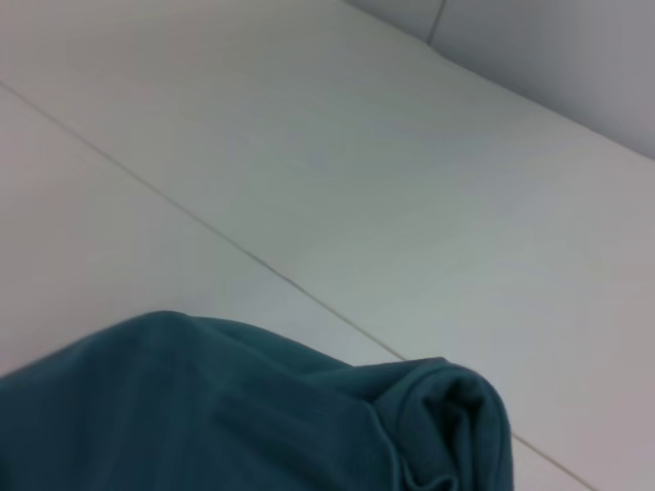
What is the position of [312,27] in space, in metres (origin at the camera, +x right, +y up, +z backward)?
(-0.027, 0.290, -0.817)

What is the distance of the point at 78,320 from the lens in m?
0.330

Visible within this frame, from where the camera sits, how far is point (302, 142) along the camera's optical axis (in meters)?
0.558

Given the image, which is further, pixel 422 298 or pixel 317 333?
pixel 422 298

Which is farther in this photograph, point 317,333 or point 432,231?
point 432,231

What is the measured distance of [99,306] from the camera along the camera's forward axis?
0.342 metres

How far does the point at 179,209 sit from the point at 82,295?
10.7 cm

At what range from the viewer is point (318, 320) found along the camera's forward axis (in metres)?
0.381

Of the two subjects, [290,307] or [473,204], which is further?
[473,204]

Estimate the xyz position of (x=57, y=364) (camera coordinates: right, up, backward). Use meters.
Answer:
(-0.118, -0.050, -0.270)

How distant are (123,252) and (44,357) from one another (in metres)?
0.091

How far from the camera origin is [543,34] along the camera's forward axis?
0.797 m

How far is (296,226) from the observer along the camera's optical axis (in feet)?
1.488

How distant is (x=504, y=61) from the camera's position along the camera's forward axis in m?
0.835

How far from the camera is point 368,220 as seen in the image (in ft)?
1.599

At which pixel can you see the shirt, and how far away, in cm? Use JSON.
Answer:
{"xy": [234, 409], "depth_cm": 26.7}

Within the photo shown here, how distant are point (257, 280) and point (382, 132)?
28.4cm

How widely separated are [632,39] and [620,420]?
53.3cm
